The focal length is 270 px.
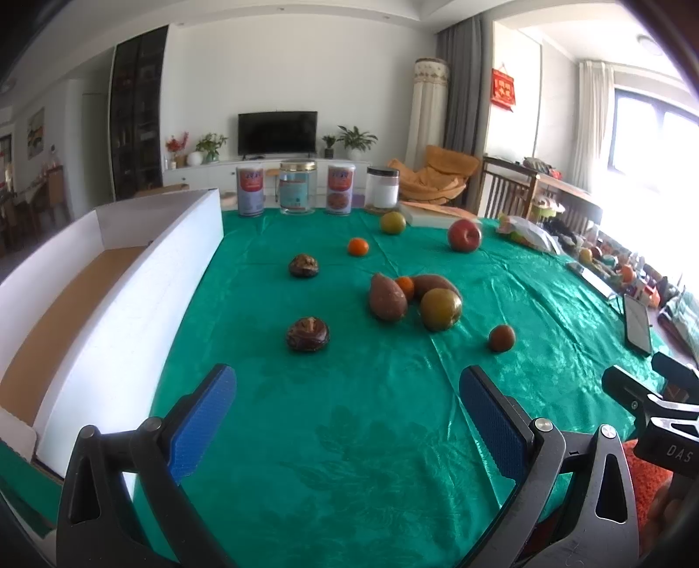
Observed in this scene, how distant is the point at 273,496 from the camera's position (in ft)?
0.454

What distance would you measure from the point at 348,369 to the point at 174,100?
11.269ft

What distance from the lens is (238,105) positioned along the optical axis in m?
2.281

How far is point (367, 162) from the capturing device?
2.769 m

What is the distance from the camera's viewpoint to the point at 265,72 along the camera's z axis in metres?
2.124

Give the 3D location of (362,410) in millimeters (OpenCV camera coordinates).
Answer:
(14, 101, 208)

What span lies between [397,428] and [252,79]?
3256 millimetres

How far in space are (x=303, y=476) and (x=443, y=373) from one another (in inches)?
6.41

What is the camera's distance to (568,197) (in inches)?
93.09

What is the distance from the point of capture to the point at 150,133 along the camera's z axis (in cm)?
208.1

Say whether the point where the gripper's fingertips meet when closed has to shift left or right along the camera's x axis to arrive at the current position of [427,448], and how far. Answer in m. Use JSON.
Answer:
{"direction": "right", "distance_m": 0.064}

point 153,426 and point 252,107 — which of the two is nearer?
point 153,426

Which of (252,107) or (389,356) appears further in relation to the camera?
(252,107)

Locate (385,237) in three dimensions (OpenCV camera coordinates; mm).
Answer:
(79, -104, 531)

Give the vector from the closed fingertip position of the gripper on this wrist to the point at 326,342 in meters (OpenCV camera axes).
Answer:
(-0.019, 0.018, 0.131)

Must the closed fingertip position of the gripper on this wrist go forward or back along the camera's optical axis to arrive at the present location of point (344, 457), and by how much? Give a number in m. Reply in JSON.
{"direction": "forward", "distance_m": 0.040}

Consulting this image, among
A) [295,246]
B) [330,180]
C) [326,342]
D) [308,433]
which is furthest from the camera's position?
[330,180]

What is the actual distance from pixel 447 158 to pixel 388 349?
2564 millimetres

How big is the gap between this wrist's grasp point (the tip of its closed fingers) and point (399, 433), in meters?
0.108

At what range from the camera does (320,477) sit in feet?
0.510

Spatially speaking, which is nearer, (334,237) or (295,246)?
(295,246)

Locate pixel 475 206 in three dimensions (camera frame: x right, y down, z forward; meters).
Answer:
(1.283, -0.824, 2.369)

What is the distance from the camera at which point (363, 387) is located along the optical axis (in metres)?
0.229

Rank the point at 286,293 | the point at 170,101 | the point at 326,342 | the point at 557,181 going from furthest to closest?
the point at 170,101
the point at 557,181
the point at 286,293
the point at 326,342

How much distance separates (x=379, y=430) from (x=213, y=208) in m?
0.410

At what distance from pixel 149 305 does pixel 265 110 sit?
3.009 m

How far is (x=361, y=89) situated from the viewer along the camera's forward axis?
2399mm
